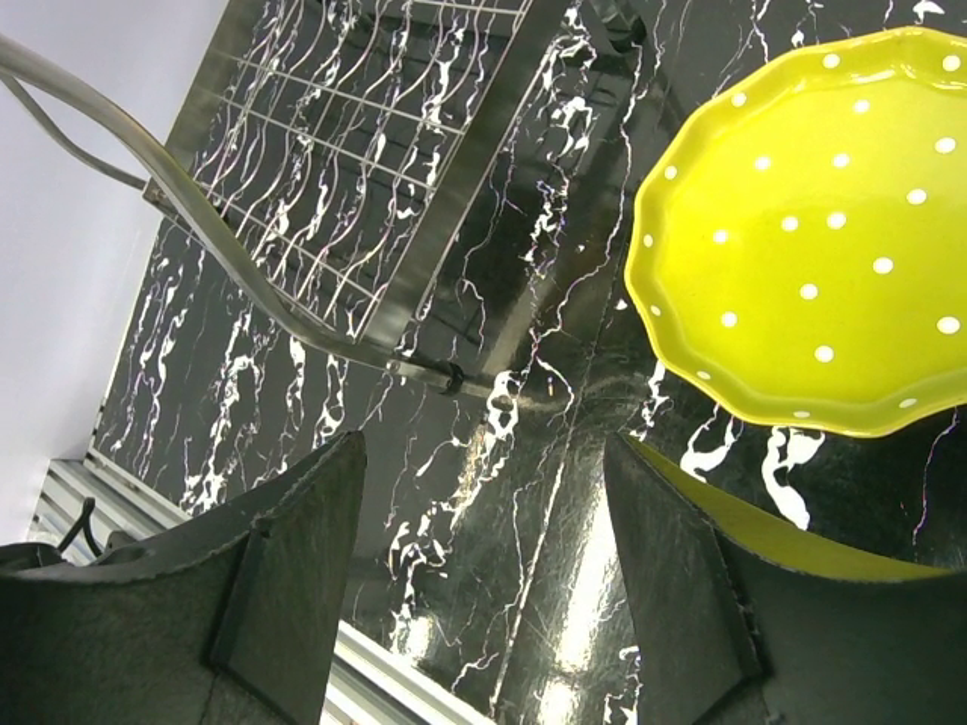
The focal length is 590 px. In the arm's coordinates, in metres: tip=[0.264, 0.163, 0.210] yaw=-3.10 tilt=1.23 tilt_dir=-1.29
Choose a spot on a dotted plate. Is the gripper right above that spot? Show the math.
Dotted plate: at (797, 268)
Spot straight below the gripper: (697, 494)
Error right in the image: about 0.063 m
Error up in the image: about 0.105 m
Image right, in the arm's axes = (cos(yaw), sin(yaw)) = (cos(-3.10), sin(-3.10)) = (-0.999, -0.042)
Image up, in the arm's axes = (-sin(yaw), cos(yaw)) = (0.042, -0.999)
Move = error right * image right + error up * image up = 0.063 * (-0.999, -0.042) + 0.105 * (0.042, -0.999) = (-0.059, -0.108) m
New position = tip + move = (0.264, 0.163) + (-0.059, -0.108) = (0.205, 0.055) m
Distance to move = sqrt((-0.059)^2 + (-0.108)^2) = 0.123 m
Lined up (within 0.02 m)? 0.123 >= 0.02, so no
